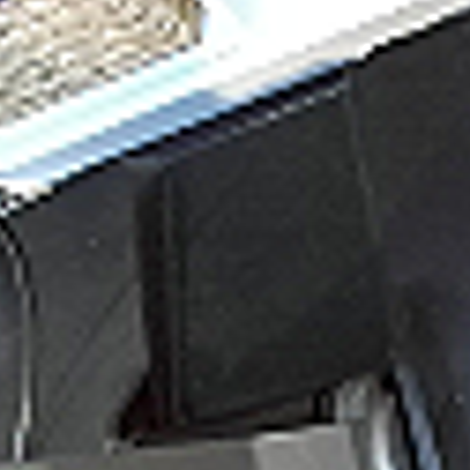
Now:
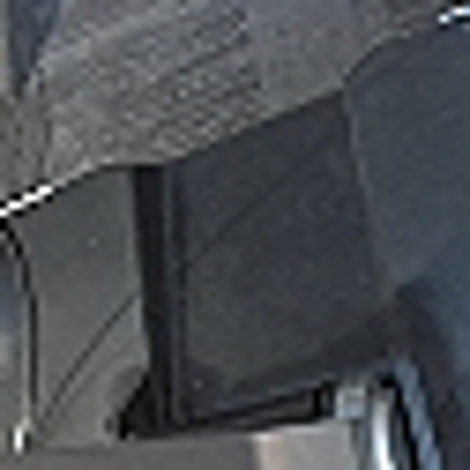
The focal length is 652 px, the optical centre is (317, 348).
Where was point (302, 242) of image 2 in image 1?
[302, 242]
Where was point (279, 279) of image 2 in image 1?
[279, 280]
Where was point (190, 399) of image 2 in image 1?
[190, 400]
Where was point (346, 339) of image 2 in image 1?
[346, 340]
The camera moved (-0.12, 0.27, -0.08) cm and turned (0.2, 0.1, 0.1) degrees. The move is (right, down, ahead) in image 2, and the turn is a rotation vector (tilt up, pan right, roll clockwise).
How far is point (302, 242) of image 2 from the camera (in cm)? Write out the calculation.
Match in image 1: (302, 242)
Lens distortion: small
Corrected for the turn = (302, 242) rotated by (-0.2, -0.1, -0.1) degrees = (301, 244)
Shift in y = 244 - 242 = 2 px, too small to triangulate
Depth by eye ≈ 50.1 cm
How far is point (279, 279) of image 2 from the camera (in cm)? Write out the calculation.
Match in image 1: (279, 280)
Lens distortion: small
Corrected for the turn = (279, 280) rotated by (-0.2, -0.1, -0.1) degrees = (278, 282)
Shift in y = 282 - 279 = 3 px, too small to triangulate
Depth by eye ≈ 49.8 cm
